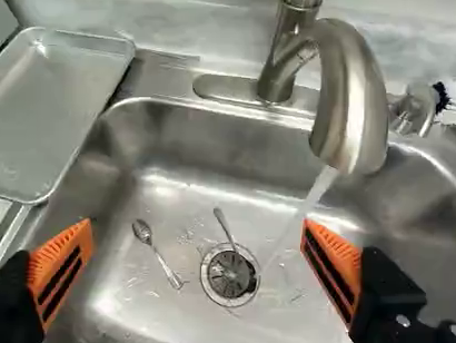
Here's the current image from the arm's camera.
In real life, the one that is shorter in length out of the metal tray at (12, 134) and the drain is the drain.
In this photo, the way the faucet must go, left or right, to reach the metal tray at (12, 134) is left.
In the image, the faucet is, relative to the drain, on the right.
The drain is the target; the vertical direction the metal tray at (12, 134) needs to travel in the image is down.
